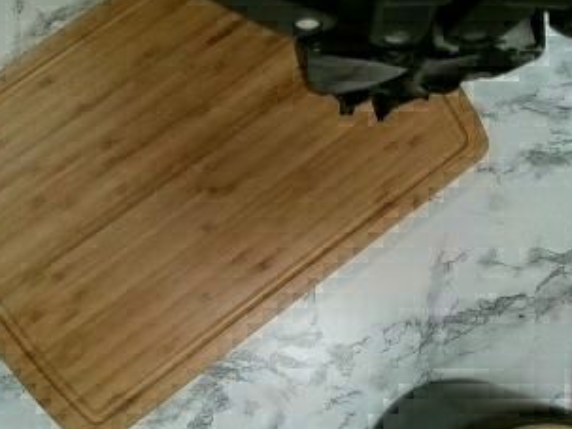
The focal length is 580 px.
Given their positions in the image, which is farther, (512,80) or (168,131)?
(512,80)

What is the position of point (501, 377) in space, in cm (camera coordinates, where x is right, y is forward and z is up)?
(16.9, 46.9, -12.8)

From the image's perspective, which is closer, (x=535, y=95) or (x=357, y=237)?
(x=357, y=237)

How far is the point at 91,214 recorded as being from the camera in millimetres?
456

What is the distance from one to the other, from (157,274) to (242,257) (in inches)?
2.66

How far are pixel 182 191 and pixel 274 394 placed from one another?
0.573ft

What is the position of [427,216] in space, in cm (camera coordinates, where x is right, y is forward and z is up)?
(11.6, 48.2, -0.2)

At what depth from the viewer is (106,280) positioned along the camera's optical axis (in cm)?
44.9

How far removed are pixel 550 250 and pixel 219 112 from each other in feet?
0.957

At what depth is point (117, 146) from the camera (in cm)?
46.5

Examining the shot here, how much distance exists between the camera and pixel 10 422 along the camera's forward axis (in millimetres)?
436

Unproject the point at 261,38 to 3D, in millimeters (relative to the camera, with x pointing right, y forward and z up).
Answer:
(-21, 485, 147)

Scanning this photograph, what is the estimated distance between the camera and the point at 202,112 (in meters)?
0.473

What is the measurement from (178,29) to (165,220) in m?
0.162

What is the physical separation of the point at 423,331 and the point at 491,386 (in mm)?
64

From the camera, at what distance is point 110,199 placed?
45.8cm

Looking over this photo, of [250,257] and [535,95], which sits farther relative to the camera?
[535,95]

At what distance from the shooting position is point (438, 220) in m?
0.483

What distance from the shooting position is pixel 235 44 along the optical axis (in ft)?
1.587

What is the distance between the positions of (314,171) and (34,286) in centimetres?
23.7

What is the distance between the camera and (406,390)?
46.4 cm
